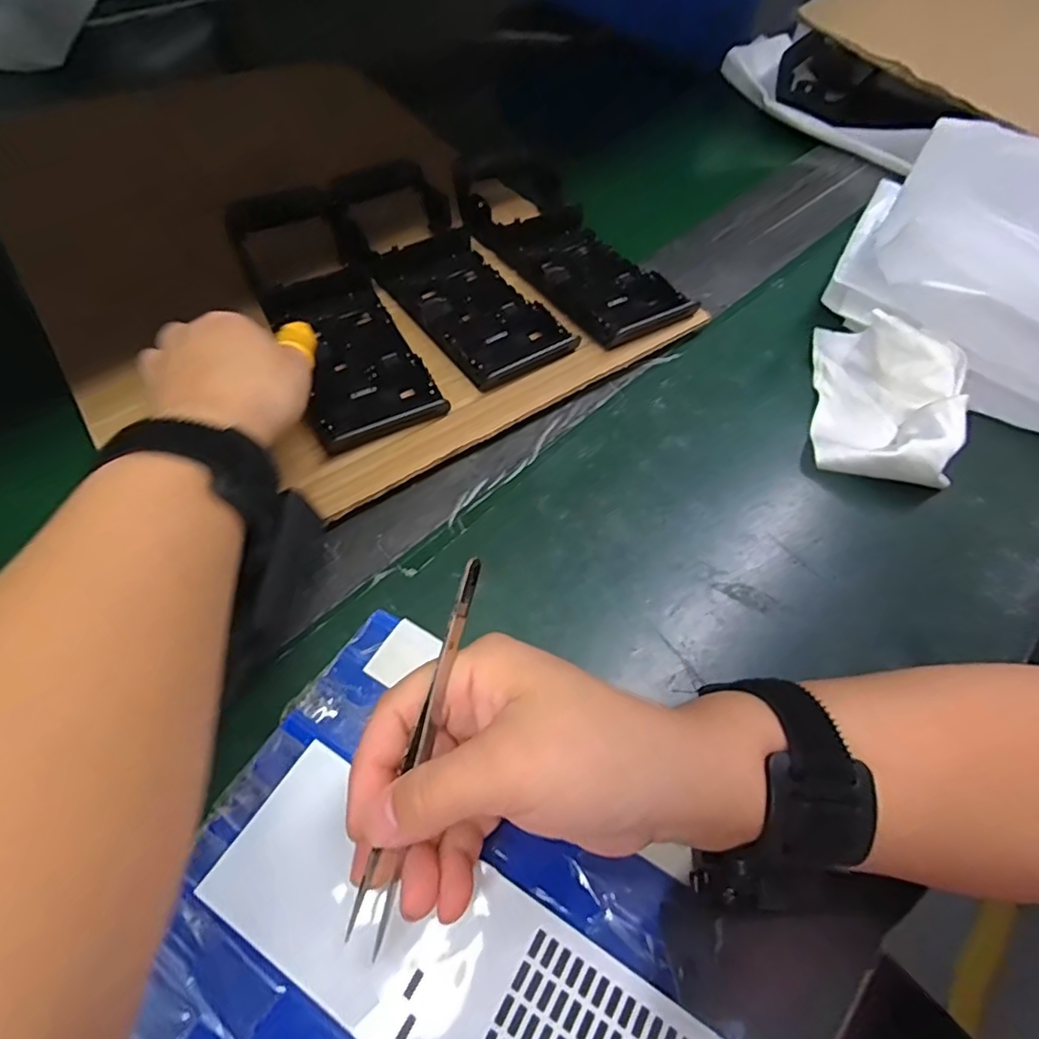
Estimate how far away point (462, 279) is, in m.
0.389
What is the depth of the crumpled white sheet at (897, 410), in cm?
36.5
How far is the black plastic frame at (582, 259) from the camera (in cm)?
43.8
